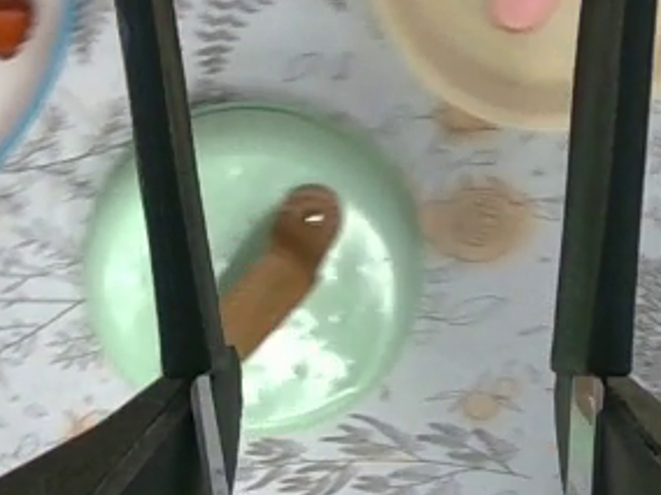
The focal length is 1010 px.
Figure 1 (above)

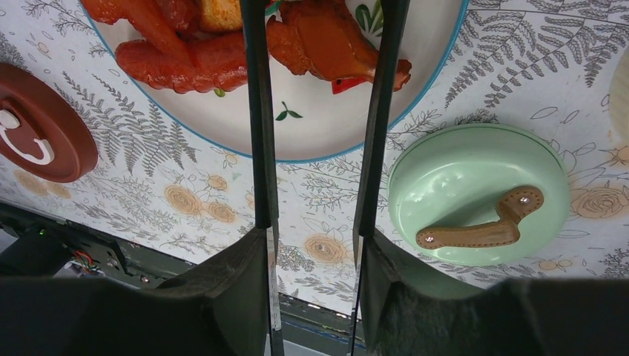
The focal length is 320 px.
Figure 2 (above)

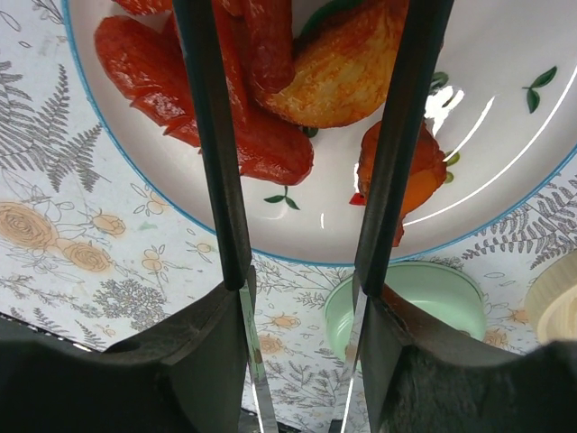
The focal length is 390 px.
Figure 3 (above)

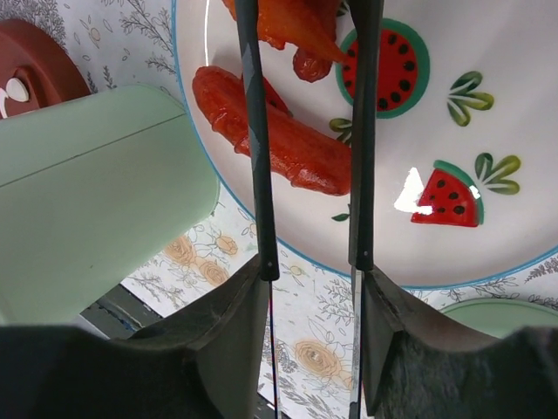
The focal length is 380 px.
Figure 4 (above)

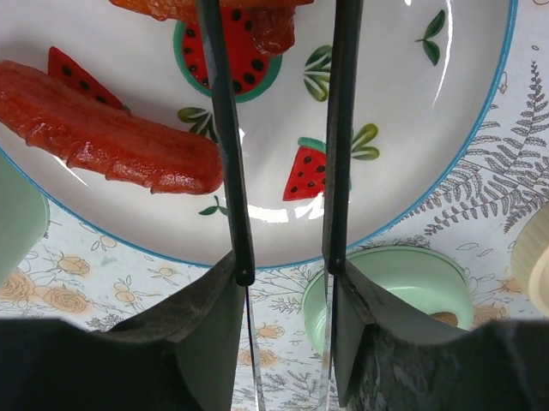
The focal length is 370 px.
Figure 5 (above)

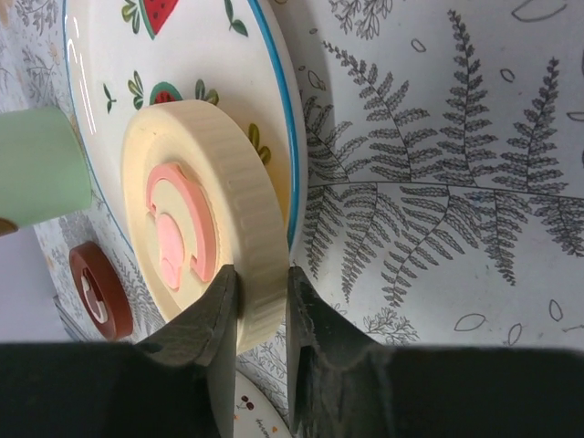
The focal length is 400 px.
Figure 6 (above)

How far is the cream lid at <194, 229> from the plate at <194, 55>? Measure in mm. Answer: 79 millimeters.
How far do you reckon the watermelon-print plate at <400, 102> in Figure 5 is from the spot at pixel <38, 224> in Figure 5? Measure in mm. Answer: 195 millimeters.
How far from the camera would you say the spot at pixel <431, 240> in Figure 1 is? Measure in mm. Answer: 336 millimeters.
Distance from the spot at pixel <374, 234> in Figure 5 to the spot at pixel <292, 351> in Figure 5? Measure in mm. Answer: 153 millimeters.
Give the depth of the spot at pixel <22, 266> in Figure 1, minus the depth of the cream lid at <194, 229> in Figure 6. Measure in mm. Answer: 185 millimeters.
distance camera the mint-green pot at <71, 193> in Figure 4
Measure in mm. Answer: 176 millimeters.
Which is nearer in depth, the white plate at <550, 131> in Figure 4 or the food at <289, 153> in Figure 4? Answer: The white plate.
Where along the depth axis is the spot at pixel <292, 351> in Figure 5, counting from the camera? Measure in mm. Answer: 289 millimeters.
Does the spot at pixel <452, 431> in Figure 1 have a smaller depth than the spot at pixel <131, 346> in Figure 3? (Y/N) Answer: N.
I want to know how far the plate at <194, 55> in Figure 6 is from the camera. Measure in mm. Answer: 172 millimeters.
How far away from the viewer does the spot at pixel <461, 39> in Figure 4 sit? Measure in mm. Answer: 140 millimeters.
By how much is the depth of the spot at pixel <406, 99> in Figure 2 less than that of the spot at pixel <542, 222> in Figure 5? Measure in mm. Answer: 25 millimeters.
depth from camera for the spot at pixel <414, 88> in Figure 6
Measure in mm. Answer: 120 millimeters.
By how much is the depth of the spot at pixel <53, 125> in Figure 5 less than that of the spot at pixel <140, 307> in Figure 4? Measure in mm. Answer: 266 millimeters.
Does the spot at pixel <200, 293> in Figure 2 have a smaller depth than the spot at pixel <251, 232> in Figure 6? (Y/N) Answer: Y.
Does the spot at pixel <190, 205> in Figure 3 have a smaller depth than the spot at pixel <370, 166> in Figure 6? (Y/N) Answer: N.
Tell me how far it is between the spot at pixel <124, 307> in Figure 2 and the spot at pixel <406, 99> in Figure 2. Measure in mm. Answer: 159 millimeters.
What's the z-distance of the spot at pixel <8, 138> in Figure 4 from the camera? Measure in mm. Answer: 177 millimeters.
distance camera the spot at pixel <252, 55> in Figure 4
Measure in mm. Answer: 114 millimeters.
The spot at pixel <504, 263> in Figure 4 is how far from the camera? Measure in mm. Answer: 162 millimeters.
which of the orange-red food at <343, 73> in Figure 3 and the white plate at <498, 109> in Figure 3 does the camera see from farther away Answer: The white plate.
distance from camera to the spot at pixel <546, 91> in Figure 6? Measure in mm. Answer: 99 millimeters.
